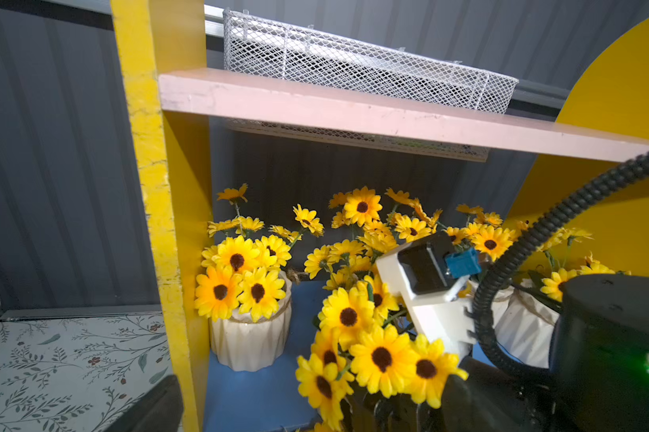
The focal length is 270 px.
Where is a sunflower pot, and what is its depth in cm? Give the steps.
Pixel: (245, 343)
Edges: (217, 358), (291, 307)
Size in pixels = √((291 - 217)² + (358 - 307)²) = 90 px
Actual size ≈ 9.2 cm
Distance = focal length · actual size / size in pixels = 270 · 9.2 / 90 = 27.6 cm
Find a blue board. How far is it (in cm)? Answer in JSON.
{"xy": [256, 404], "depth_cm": 26.3}
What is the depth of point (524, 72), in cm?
48.5
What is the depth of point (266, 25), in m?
0.318
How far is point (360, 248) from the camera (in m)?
0.264
